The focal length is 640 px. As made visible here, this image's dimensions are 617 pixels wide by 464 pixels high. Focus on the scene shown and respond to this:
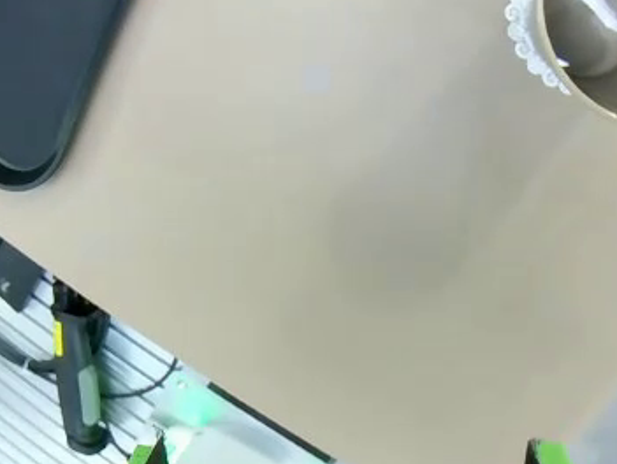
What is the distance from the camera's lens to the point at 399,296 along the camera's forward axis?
0.42 meters

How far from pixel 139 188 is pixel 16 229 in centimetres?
12.6

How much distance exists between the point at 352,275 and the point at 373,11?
0.565 feet

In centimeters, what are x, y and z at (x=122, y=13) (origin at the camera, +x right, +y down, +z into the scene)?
(-12.6, -14.9, 40.3)

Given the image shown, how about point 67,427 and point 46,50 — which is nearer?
point 46,50

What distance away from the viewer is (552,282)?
393mm

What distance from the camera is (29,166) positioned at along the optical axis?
462 mm

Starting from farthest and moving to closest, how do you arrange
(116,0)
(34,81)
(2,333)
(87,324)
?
1. (2,333)
2. (87,324)
3. (34,81)
4. (116,0)

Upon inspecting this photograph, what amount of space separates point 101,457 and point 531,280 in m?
0.58

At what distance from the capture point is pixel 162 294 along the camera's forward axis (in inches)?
18.33

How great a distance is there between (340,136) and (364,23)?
73 millimetres

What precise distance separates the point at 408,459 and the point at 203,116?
291 mm

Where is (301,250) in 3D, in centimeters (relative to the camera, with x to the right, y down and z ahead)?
(-0.5, 1.2, 42.9)

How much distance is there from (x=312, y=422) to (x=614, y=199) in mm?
271

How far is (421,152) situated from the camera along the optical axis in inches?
15.40

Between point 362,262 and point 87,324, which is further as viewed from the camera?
point 87,324

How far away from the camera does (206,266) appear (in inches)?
17.71

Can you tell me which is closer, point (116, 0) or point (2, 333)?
point (116, 0)

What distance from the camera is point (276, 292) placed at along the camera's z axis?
44.3 centimetres

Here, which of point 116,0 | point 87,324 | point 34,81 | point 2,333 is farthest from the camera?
point 2,333

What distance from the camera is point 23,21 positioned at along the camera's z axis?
1.410 feet

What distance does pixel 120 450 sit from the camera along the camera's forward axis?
0.71 meters

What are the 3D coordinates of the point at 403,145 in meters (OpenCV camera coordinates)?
(0.059, -0.055, 0.393)
